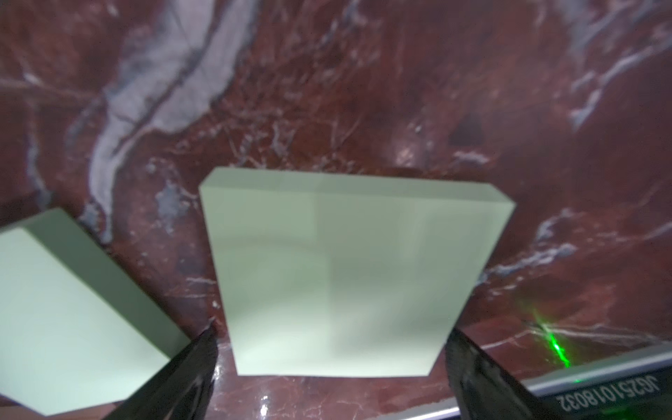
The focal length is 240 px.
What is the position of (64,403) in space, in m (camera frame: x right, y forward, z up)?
(-0.114, 0.101, -0.079)

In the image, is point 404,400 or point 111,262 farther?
point 404,400

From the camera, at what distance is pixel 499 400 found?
6.7 cm

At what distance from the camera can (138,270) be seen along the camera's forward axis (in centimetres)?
7.9

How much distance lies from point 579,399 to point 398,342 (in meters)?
0.127

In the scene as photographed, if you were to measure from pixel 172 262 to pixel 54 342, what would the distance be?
5.0 cm

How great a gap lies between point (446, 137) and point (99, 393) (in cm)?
15.9

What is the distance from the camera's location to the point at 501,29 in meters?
0.051

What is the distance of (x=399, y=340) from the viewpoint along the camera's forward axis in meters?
0.090

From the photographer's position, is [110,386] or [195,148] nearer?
[195,148]

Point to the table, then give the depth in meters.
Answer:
(364, 91), 0.056 meters

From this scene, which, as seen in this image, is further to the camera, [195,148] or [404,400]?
[404,400]

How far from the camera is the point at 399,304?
0.079 metres

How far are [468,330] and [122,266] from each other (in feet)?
0.441

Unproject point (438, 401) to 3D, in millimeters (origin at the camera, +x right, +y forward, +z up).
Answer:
(61, 133, -103)

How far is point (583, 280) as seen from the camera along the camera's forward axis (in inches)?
3.50

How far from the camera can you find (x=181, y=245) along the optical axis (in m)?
0.075

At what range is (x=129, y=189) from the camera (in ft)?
0.215
